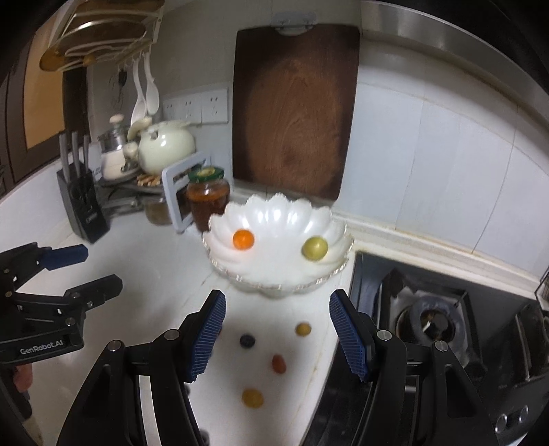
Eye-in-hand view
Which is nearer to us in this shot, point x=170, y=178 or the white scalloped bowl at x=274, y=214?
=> point x=170, y=178
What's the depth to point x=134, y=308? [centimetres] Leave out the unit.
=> 30.5
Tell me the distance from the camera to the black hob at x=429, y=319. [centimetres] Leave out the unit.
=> 25.4
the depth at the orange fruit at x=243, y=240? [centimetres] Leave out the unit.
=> 42.3
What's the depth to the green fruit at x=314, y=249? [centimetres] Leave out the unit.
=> 39.5
